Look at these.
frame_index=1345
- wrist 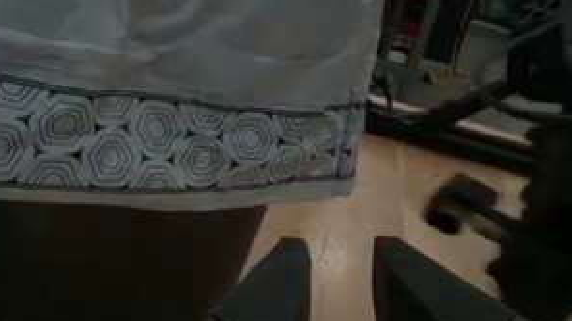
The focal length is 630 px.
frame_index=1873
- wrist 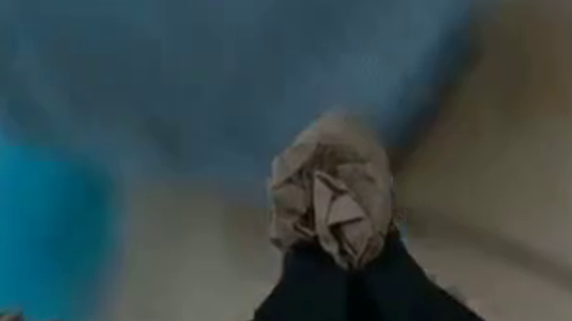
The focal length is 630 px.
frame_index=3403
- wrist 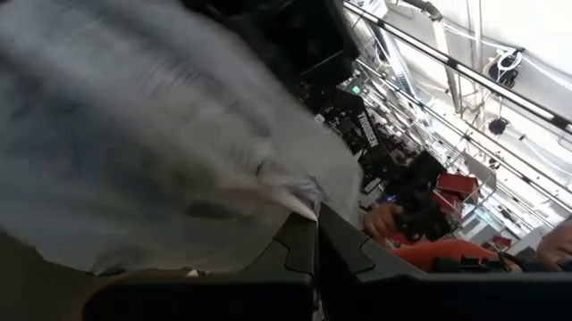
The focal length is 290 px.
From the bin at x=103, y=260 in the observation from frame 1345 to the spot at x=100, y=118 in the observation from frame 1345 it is 4 inches.
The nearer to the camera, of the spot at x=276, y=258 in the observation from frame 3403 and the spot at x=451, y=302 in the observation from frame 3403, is the spot at x=451, y=302 in the observation from frame 3403.
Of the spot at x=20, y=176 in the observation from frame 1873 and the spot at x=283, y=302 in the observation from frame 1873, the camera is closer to the spot at x=283, y=302 in the observation from frame 1873.
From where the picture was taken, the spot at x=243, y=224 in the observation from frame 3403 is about 4 inches away.
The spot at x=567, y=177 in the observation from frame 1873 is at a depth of 12 inches.
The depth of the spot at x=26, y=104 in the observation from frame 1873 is 10 inches.
